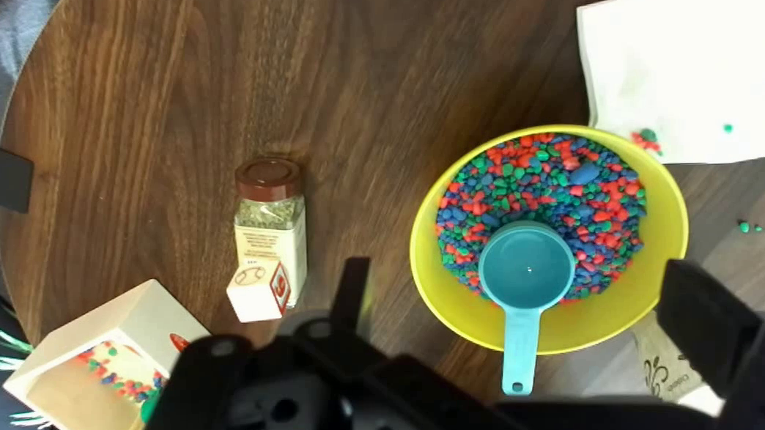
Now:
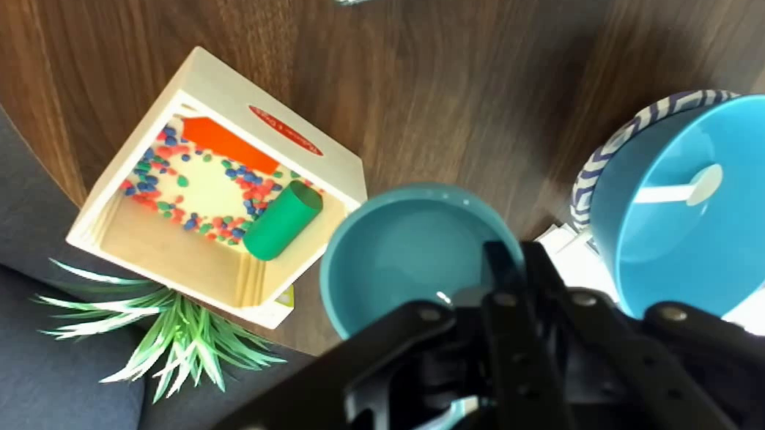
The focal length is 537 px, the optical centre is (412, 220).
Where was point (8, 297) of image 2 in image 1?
out of view
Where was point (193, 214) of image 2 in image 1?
[113, 373]
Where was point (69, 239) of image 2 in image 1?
[5, 385]
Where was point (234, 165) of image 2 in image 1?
hidden
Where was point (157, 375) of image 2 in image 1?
hidden
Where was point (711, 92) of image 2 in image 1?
hidden
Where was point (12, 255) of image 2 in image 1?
out of view
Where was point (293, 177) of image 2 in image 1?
hidden
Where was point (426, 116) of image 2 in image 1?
hidden
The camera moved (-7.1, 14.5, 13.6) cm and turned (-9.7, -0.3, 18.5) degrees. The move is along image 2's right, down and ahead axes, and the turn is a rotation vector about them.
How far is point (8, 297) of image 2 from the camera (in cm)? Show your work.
Match in image 1: out of view, so can't triangulate
Depth ≈ 118.3 cm
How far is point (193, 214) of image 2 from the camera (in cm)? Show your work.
Match in image 1: (113, 373)
Lens distortion: small
Corrected for the turn = (113, 373) rotated by (9.7, 0.3, -18.5) degrees = (177, 361)
Parallax in y = 361 - 214 = 147 px
Pixels from centre = 361 - 220 = 141 px
Depth = (focal length · move down - pixels from centre · move ahead) / parallax = (537 · 14.5 - 141 · 13.6) / 147 = (7786.5 - 1917.6) / 147 = 5868.9 / 147 = 39.9 cm
